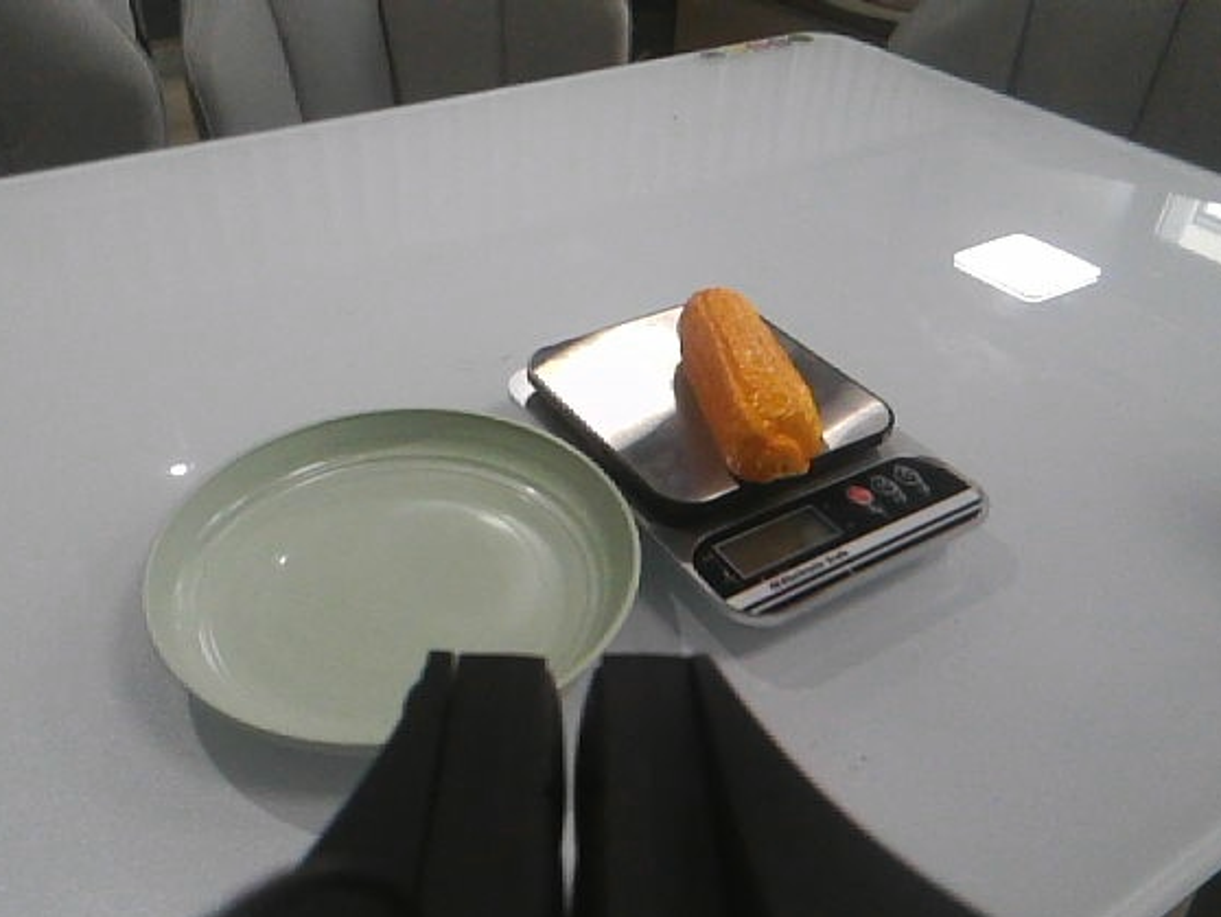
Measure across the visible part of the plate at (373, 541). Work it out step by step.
Actual size ≈ 19.2 cm
Opposite edges: (155, 643), (619, 499)
Size in pixels = sqrt((619 - 155)^2 + (643 - 499)^2) = 486 px
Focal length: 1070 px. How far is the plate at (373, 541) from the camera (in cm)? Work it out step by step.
Depth = focal length * actual size / size in pixels = 1070 * 19.2 / 486 = 42.3 cm
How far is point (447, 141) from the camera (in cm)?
86.2
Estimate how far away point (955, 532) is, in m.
0.465
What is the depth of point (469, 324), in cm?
63.5
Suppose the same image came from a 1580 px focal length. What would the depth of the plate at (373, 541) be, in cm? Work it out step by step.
Depth = focal length * actual size / size in pixels = 1580 * 19.2 / 486 = 62.4 cm
